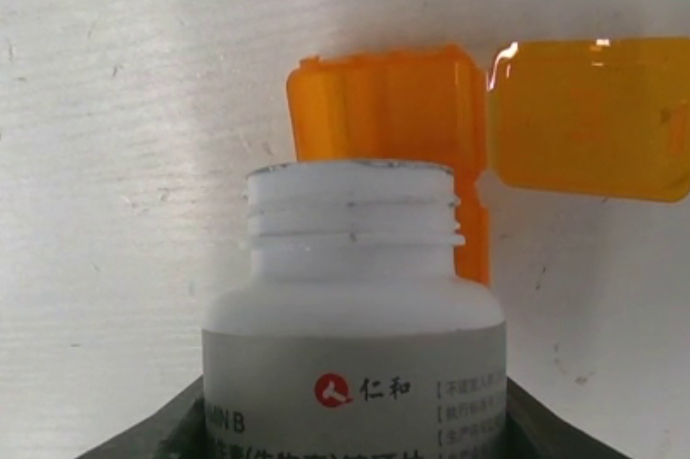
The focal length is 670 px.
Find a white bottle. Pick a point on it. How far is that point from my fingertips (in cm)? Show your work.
Where the fingertips would meet: at (360, 376), depth: about 14.9 cm
White bottle: at (354, 364), depth: about 9.0 cm
Forward = object depth - fingertip depth = 9.0 - 14.9 = -5.9 cm
Right of the fingertips: about 0.0 cm
Down from the fingertips: about -0.8 cm
Distance = sqrt(forward^2 + right^2 + down^2) = sqrt((-5.9)^2 + 0.0^2 + (-0.8)^2) = 6.0 cm
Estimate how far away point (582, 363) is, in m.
0.182
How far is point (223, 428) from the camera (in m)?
0.100
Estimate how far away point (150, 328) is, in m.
0.188
